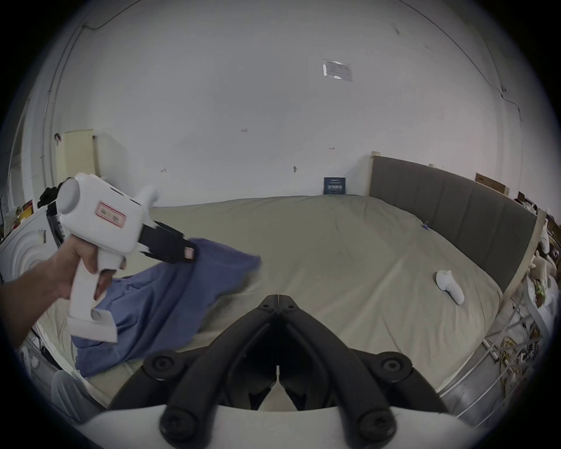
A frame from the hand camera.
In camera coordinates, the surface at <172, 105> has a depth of 808 millimetres.
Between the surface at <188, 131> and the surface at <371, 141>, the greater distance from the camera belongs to the surface at <371, 141>.
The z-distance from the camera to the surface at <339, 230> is 644 millimetres.
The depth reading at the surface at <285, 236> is 615 millimetres.
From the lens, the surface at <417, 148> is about 1084 millimetres away.
